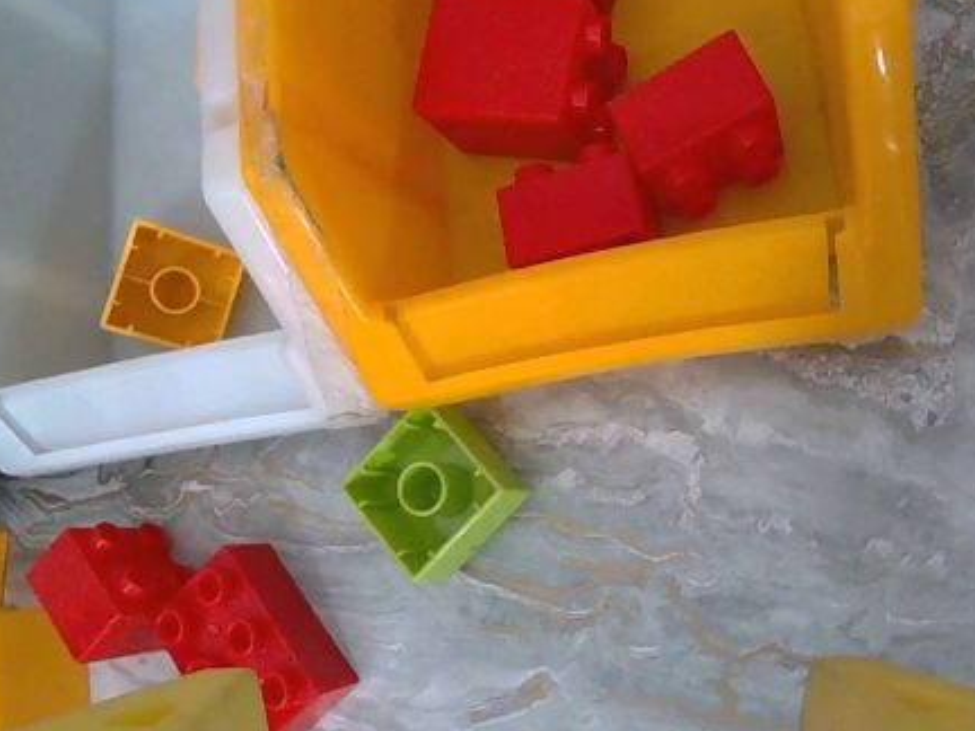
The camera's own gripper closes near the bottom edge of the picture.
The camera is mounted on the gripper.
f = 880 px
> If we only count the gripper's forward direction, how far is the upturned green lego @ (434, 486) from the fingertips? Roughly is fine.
12 centimeters
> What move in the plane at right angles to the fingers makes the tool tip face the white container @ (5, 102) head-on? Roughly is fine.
Left 15 centimeters, then up 3 centimeters
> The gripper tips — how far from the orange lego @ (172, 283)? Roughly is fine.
19 centimeters
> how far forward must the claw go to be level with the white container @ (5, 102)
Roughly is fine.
20 centimeters
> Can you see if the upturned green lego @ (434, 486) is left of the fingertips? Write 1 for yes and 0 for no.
1
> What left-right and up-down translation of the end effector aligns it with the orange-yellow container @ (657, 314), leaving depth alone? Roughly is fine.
Right 3 centimeters, then up 1 centimeter
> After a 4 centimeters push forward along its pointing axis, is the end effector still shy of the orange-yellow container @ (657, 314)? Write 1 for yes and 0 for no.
1
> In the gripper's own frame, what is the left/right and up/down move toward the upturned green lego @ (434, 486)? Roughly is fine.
Left 2 centimeters, then down 5 centimeters
